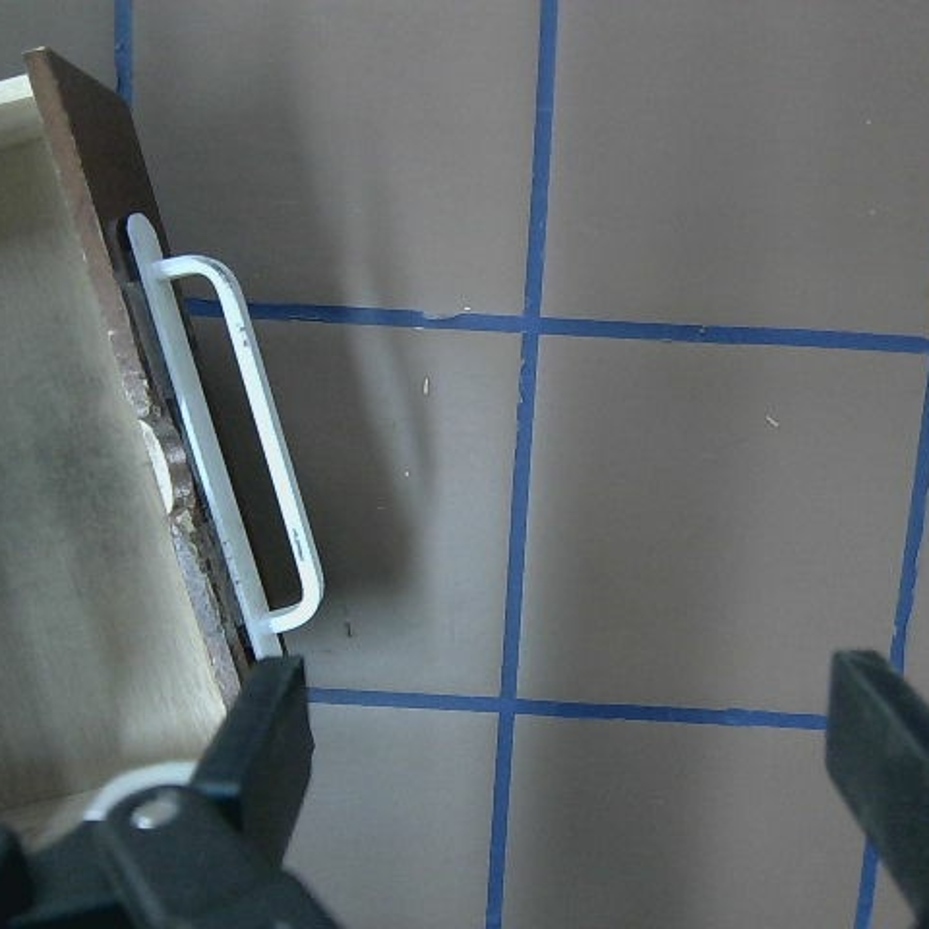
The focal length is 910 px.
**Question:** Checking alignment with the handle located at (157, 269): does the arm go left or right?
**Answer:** Left.

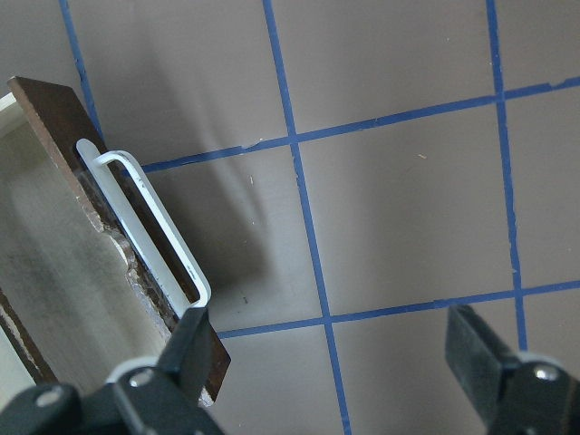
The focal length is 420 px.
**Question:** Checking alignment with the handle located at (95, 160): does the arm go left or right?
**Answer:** Left.

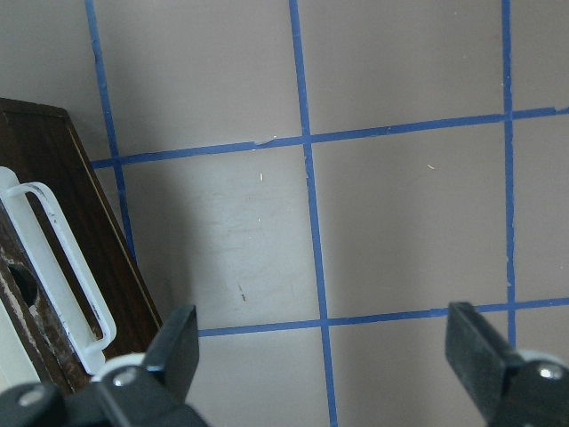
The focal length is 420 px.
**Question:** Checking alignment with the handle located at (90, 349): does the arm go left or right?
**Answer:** Left.

